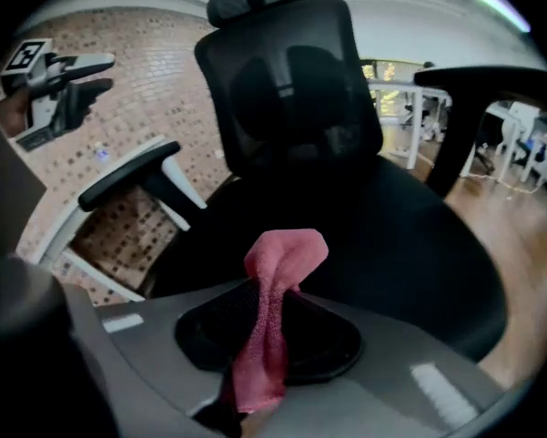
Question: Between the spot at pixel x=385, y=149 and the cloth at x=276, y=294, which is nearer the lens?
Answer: The cloth at x=276, y=294

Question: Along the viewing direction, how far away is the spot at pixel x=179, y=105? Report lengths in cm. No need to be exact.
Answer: 87 centimeters

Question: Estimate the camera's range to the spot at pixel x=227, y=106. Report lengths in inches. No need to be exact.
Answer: 12 inches

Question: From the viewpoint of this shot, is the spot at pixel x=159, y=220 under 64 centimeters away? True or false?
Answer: False

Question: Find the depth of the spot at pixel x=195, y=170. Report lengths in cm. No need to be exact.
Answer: 118 centimeters

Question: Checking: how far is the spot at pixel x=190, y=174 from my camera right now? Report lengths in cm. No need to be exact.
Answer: 114 centimeters

